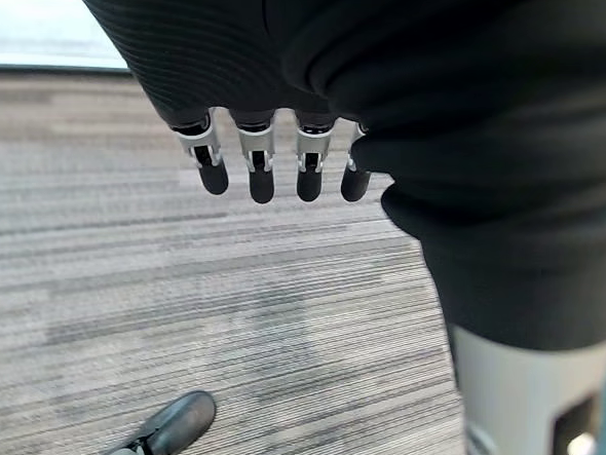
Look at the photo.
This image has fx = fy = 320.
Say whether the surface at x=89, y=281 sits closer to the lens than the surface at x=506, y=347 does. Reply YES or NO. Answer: NO
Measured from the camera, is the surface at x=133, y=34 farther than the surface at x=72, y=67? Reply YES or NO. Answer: NO
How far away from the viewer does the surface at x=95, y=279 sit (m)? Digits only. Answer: 0.514
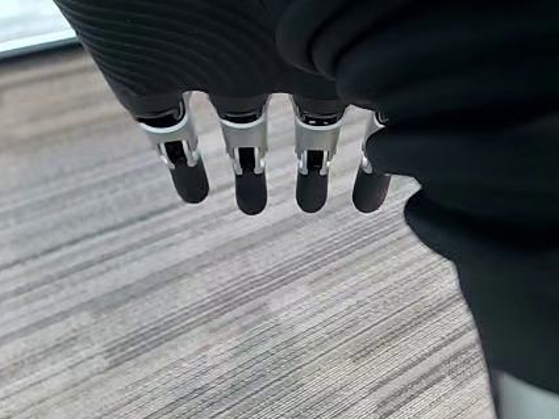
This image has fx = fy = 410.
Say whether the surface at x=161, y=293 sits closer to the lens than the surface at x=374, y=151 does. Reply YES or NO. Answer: NO
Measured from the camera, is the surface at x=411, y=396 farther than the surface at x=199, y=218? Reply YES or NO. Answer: NO
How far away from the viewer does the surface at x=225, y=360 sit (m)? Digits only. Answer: 0.537
